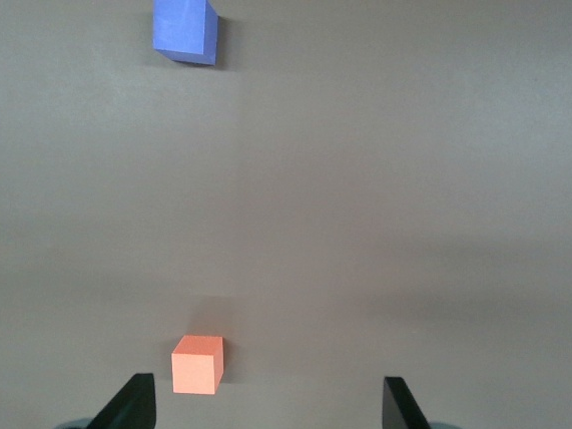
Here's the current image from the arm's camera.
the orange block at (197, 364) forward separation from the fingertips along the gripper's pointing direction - 0.37 metres
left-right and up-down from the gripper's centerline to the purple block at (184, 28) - left: 0.12 metres, up: 0.27 metres
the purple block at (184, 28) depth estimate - 0.44 metres
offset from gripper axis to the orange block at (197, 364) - left: 0.13 metres, down: 0.16 metres
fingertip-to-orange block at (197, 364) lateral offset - left: 0.13 metres
